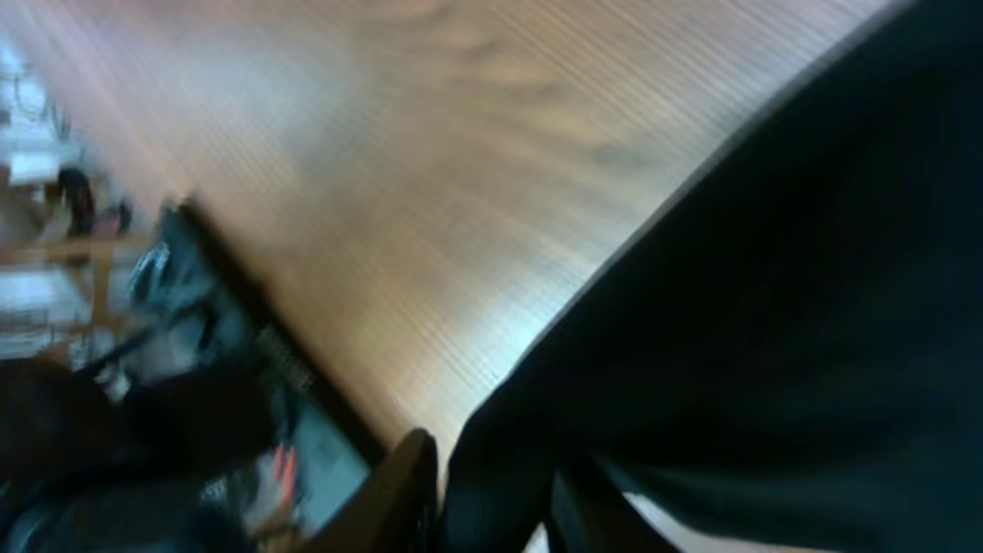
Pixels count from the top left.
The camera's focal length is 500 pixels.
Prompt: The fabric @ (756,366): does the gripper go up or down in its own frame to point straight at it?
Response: It's down in the gripper's frame.

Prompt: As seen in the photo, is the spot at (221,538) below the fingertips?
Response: Yes.

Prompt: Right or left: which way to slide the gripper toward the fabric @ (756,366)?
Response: Hmm, right.

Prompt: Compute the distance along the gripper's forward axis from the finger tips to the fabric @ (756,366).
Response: That'd be 7.5 cm.

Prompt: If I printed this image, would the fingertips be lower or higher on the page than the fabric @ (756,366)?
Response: The fingertips are lower in the image.

